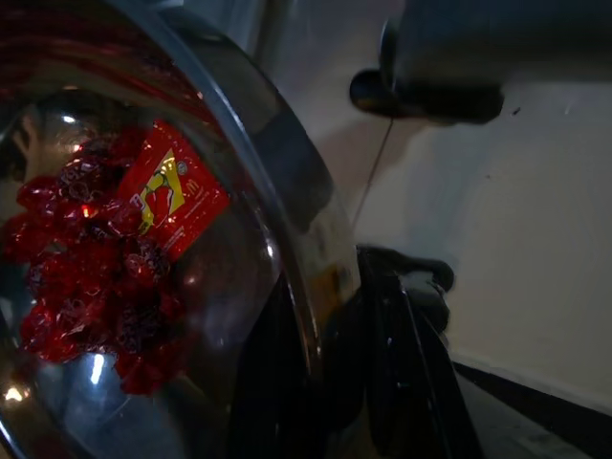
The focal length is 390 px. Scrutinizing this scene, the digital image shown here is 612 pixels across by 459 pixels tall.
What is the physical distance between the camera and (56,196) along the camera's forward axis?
0.155 meters

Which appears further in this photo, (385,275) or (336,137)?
(336,137)

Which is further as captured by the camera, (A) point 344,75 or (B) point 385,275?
(A) point 344,75

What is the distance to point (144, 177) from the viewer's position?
13.4 cm

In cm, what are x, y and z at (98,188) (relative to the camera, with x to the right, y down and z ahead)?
(-8.0, -1.5, 14.7)

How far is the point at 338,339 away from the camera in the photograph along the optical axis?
7.4cm

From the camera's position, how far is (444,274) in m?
0.663

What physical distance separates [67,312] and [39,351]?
0.031 meters

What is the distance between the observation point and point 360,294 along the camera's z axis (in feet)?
0.248

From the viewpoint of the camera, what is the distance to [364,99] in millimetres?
617

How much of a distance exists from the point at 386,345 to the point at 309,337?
0.046ft

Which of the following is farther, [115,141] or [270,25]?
[270,25]

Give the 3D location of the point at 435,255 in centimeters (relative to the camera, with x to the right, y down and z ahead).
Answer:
(21.4, 4.6, 66.2)

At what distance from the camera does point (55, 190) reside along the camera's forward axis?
154mm

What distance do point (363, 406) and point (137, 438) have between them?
13.2cm

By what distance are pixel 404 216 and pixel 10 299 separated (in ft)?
1.903

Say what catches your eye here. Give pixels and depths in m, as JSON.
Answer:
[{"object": "red sachet", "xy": [172, 191], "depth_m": 0.131}]

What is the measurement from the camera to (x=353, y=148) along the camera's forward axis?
65.7cm
